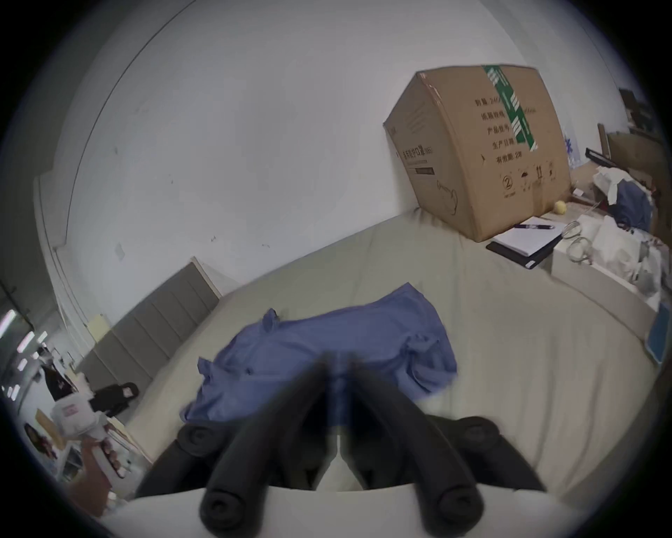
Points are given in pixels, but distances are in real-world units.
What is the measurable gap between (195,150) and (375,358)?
1.439 metres

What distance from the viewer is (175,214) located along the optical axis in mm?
1091

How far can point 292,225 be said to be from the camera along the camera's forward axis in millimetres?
1110

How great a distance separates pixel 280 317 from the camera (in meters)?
0.628

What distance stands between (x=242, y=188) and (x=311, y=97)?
0.645m

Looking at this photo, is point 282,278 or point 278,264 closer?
point 282,278

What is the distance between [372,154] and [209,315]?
134.8cm

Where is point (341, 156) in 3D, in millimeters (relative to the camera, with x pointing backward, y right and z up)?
(-932, 30, 589)

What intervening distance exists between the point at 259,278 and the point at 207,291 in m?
0.440

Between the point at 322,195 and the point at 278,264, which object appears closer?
the point at 322,195

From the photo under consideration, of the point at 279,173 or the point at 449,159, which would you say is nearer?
the point at 449,159

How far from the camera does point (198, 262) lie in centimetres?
124.7

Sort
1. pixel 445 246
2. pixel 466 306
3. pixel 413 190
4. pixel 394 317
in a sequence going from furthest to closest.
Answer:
1. pixel 413 190
2. pixel 445 246
3. pixel 394 317
4. pixel 466 306

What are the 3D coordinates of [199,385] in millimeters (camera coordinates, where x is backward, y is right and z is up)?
(-466, -433, -367)

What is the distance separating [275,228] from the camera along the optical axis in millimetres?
1122

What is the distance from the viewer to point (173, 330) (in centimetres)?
86.6

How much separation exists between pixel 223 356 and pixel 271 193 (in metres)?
0.863

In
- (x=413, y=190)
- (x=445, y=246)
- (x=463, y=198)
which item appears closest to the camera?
(x=463, y=198)

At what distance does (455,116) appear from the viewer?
0.333 meters

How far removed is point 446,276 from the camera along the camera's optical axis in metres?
0.426

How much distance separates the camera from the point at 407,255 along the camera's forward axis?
23.70 inches

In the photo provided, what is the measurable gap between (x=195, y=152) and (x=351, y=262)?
1.196 m

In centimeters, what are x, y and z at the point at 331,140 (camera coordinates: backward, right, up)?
(-89.6, -1.9, 66.8)
